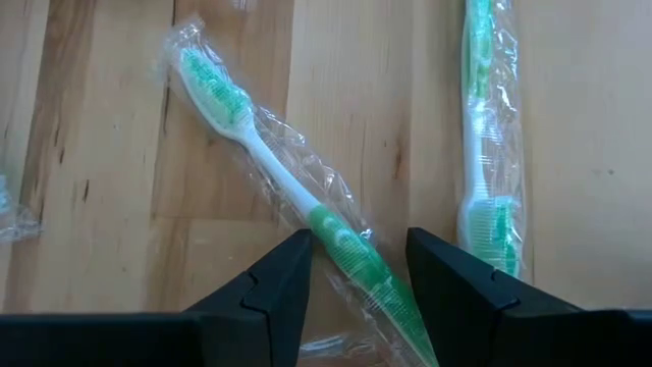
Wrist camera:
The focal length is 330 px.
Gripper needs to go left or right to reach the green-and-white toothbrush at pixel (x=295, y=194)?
left
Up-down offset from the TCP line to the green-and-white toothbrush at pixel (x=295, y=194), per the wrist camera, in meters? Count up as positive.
+0.014
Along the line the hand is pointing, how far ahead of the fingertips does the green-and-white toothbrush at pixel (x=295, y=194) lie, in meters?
0.005
